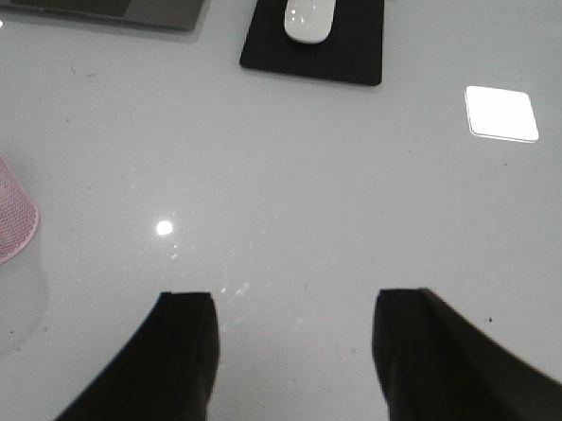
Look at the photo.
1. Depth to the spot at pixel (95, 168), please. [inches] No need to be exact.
Its depth is about 17 inches.
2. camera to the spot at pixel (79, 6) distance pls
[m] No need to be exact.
Close to 0.56 meters.
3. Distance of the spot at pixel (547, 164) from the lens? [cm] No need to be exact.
About 48 centimeters from the camera.
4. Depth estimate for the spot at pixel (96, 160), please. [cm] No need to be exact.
I'd say 44 centimeters.
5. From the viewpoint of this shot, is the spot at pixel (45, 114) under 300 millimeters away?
no
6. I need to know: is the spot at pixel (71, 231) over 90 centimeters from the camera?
no
